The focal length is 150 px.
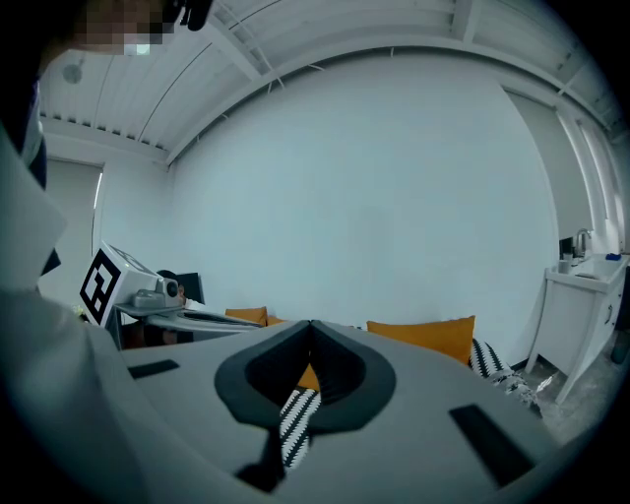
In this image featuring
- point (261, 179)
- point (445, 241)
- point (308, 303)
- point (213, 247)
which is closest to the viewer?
point (445, 241)

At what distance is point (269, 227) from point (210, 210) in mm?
746

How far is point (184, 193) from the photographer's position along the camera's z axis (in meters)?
1.406

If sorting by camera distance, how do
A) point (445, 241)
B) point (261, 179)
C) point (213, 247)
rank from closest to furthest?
1. point (445, 241)
2. point (261, 179)
3. point (213, 247)

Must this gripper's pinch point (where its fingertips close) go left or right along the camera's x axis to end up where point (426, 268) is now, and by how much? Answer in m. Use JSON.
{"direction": "right", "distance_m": 0.594}

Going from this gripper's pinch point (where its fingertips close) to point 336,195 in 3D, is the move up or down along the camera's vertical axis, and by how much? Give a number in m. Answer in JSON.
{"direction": "up", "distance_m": 0.360}

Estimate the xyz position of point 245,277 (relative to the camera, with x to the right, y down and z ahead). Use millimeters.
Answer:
(-511, 212, 1052)

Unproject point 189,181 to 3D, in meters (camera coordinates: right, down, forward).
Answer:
(-1.478, -0.807, 1.374)

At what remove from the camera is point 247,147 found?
1.049 metres

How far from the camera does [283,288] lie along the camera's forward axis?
3.063 feet

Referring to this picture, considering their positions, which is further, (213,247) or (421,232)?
(213,247)

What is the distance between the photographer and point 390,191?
2.336ft

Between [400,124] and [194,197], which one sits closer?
[400,124]

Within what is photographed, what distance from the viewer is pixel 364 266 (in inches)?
30.12

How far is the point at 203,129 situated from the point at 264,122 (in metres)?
1.002

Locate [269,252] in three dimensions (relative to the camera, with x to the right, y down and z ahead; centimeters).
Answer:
(-29.5, 2.3, 97.0)

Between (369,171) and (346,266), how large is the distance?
54.7 centimetres

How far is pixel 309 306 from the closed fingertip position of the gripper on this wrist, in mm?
824

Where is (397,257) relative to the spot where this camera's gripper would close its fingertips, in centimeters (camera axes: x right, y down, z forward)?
(44.2, -1.0, 60.1)

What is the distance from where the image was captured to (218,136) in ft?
3.978

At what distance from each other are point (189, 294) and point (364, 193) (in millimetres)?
1746

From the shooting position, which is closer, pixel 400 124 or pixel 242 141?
pixel 400 124

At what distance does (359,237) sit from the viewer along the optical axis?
0.773m

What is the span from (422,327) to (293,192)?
1.024 meters

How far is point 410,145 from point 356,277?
824mm

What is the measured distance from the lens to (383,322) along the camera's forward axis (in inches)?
28.60

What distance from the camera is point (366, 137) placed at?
0.738 metres
